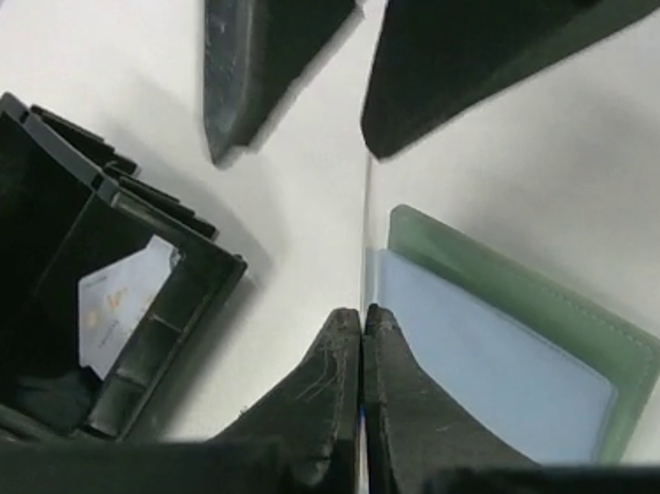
**The spot at (277, 463) to the spot at (369, 41), how far? Measure in inches.**
Close to 13.4in.

**Can you tell how far the spot at (23, 164) is from the camera? Measure in inches.**
Around 16.2in.

**Which is the more distant of the spot at (307, 309) and the spot at (25, 329)?**
It's the spot at (25, 329).

**Give the depth of the spot at (369, 41) relative to the camera. Measure in inches.**
14.1in.

**Can you tell how far the spot at (422, 265) is from the camera? Measure in inches.**
Somewhere near 9.8in.

